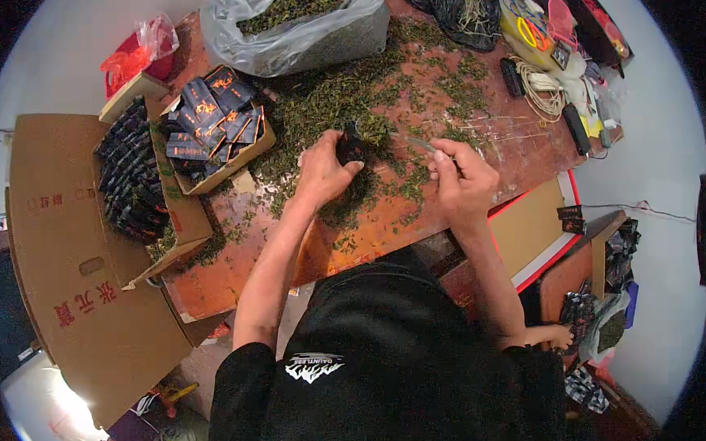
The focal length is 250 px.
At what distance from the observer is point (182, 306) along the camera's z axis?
511 mm

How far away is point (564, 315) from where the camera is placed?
0.603 metres

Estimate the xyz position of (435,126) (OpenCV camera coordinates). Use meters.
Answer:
(0.180, -0.204, 0.481)

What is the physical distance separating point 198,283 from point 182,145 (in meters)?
0.333

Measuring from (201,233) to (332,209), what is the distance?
305 mm

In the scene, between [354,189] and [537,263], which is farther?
[537,263]

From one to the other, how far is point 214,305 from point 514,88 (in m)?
0.948

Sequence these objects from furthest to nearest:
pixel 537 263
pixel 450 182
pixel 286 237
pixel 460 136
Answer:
1. pixel 537 263
2. pixel 460 136
3. pixel 286 237
4. pixel 450 182

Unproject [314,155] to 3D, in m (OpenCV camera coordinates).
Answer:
(-0.058, -0.100, 0.364)

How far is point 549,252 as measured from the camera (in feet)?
2.391

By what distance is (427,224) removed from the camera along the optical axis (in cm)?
49.9

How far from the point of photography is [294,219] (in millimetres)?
346

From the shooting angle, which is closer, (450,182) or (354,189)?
(450,182)

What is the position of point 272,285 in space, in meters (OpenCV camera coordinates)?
(-0.116, 0.094, 0.332)

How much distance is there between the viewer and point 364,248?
50.5 cm

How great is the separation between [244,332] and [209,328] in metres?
0.347

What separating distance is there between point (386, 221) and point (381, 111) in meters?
0.231

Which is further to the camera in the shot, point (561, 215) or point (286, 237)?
point (561, 215)

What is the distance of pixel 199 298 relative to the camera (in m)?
0.511

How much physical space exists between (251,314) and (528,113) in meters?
0.753

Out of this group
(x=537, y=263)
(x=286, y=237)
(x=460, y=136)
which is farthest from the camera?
(x=537, y=263)

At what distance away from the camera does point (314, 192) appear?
351 mm

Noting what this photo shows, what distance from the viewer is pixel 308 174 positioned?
1.195 ft
